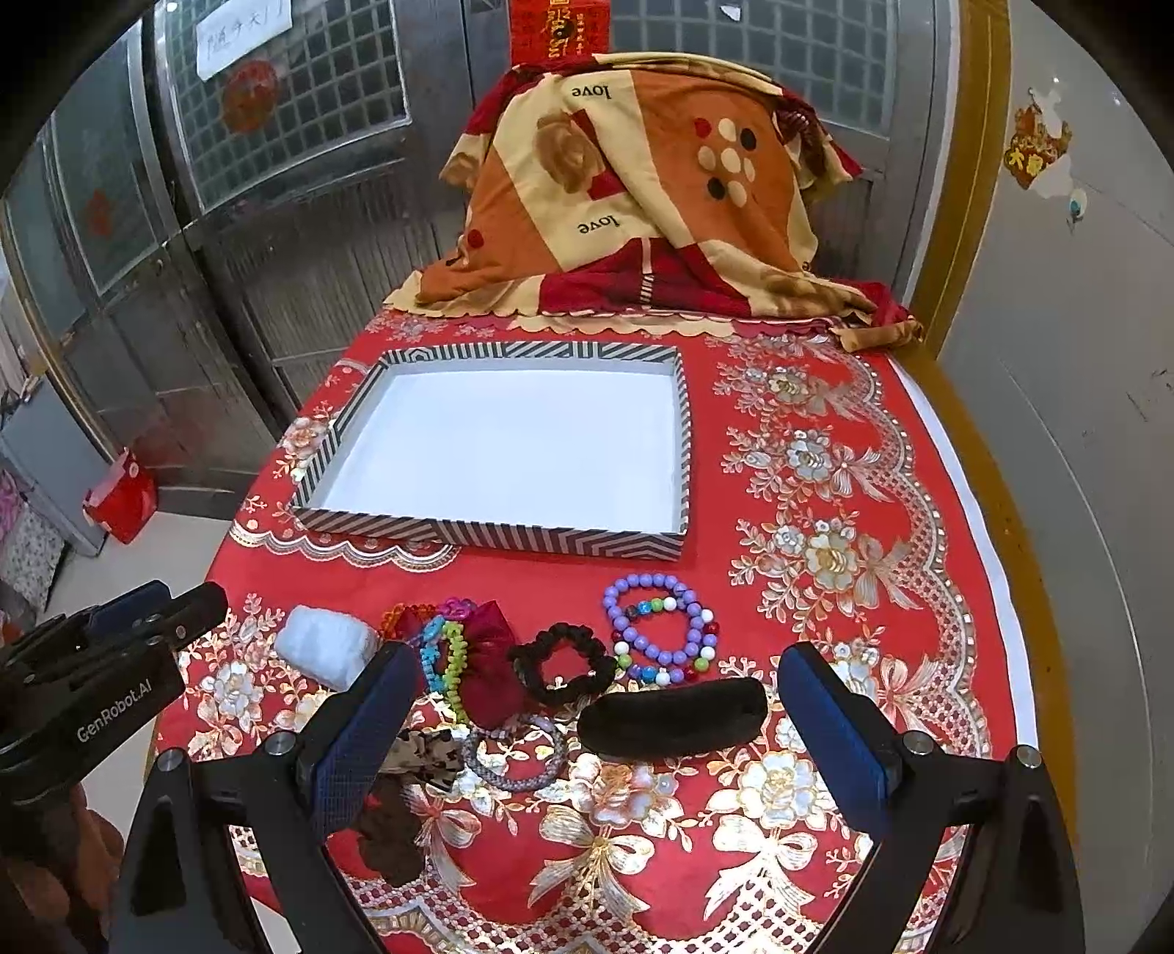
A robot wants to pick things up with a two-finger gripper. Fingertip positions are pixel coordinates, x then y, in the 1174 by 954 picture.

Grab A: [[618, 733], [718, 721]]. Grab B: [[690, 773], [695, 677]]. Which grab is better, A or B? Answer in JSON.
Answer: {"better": "B", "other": "too_narrow"}

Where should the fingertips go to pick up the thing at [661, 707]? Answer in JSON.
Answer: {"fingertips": [[663, 681], [674, 776]]}

